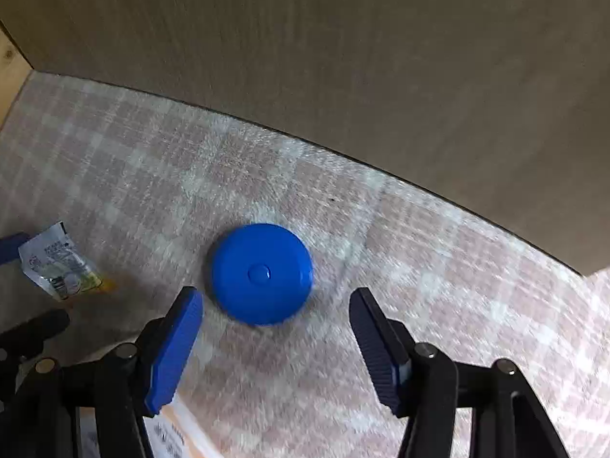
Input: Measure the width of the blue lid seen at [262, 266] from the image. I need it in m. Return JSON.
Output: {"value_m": 0.047}
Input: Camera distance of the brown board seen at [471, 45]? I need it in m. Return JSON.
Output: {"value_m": 0.054}
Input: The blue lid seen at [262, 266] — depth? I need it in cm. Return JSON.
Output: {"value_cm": 13.6}
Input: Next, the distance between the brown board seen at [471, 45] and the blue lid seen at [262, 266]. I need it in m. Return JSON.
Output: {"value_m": 0.119}
